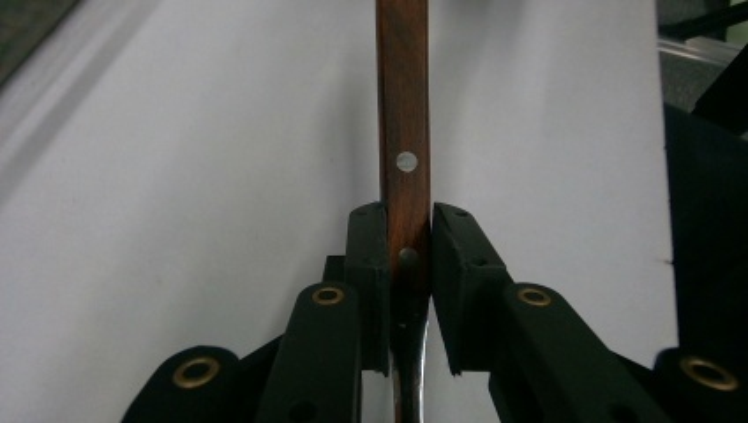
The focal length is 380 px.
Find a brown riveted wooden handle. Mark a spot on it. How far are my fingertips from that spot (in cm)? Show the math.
Where the fingertips would meet: pixel (406, 236), depth ≈ 11.4 cm
Brown riveted wooden handle: pixel (406, 230), depth ≈ 9.3 cm
Forward = object depth - fingertip depth = 9.3 - 11.4 = -2.1 cm
Right of the fingertips ≈ -0.2 cm
Down from the fingertips ≈ -0.3 cm
Distance = √(forward² + right² + down²) = √((-2.1)² + (-0.2)² + (-0.3)²) = 2.1 cm
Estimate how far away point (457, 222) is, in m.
0.088
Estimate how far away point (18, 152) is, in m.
0.143
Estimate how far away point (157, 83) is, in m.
0.159
